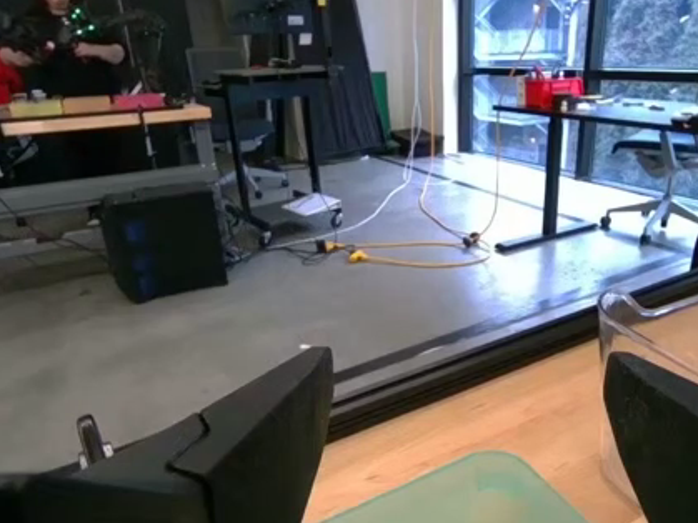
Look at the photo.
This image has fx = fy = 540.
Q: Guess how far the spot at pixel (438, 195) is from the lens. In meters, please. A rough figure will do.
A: 4.07 meters
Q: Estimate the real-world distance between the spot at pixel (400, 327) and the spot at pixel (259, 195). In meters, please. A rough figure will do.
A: 1.85 meters
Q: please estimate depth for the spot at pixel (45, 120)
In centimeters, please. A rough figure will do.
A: 234 centimeters
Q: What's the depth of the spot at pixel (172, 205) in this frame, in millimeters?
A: 2564 millimeters
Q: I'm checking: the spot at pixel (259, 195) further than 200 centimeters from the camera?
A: yep
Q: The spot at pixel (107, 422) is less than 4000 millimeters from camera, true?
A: yep
